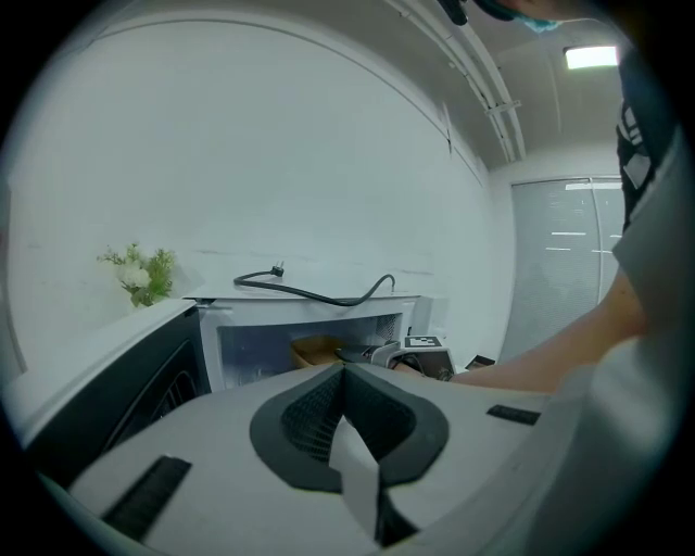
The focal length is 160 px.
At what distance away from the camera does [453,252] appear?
1.06 meters

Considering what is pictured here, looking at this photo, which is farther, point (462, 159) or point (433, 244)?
point (462, 159)

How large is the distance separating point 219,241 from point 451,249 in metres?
1.28

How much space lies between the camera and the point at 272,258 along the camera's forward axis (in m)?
0.46

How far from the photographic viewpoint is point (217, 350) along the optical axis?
151mm

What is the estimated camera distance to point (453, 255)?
3.505ft

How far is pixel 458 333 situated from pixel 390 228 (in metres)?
1.23

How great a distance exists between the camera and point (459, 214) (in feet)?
3.70

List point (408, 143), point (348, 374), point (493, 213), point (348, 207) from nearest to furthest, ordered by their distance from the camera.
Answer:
1. point (348, 374)
2. point (348, 207)
3. point (408, 143)
4. point (493, 213)

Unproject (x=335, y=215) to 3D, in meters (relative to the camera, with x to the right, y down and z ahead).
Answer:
(-0.045, -0.222, 0.557)

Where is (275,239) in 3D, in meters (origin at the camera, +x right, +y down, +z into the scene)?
(-0.218, -0.116, 0.462)

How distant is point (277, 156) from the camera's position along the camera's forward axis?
0.44 metres

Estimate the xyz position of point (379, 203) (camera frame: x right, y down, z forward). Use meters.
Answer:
(0.136, -0.322, 0.663)

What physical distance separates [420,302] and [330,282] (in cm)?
32.0

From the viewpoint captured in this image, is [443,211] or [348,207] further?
[443,211]

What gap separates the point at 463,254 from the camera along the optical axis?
1.18m

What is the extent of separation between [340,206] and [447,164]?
1147 millimetres

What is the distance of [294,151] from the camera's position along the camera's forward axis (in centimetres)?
46.1

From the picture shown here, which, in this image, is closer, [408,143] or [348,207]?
[348,207]

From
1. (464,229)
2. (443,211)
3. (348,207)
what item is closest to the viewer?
(348,207)

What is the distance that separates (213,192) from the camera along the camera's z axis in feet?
1.16

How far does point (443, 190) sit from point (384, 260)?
792 millimetres

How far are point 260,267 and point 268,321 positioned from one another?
0.32 m
